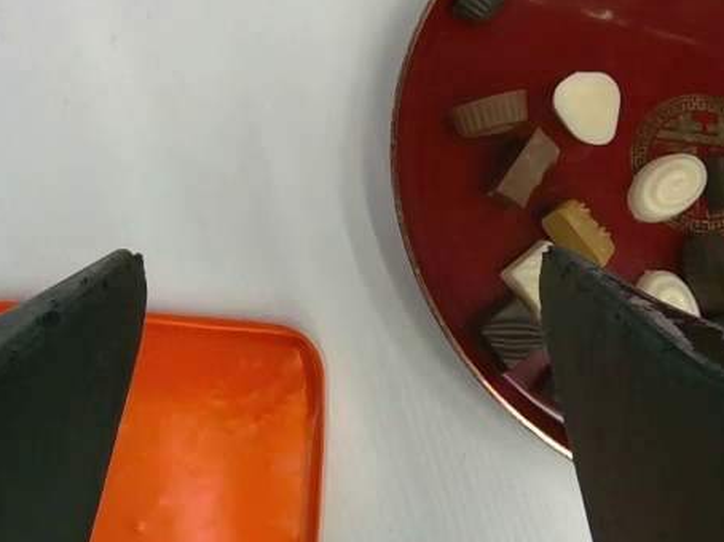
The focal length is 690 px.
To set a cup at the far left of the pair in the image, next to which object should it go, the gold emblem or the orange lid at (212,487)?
The orange lid.

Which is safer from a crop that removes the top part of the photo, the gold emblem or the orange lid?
The orange lid.

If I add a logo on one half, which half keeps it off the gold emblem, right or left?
Left.

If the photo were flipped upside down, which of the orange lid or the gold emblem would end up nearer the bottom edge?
The gold emblem.

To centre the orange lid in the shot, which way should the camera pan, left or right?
Left.

